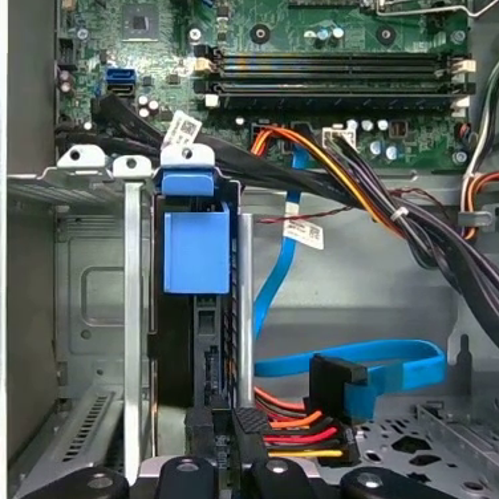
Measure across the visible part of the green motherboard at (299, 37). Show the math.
Real size ~ 24.3 cm
Edges: (60, 37), (467, 37)
Apparent size = 467 - 60 = 407 px
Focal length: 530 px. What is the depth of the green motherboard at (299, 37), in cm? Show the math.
Distance = focal length * real size / apparent size = 530 * 24.3 / 407 = 31.6 cm
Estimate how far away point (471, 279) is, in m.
0.223
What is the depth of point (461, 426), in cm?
30.8
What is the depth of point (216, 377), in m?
0.176
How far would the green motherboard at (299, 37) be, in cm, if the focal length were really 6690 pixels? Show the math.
Distance = focal length * real size / apparent size = 6690 * 24.3 / 407 = 399.4 cm
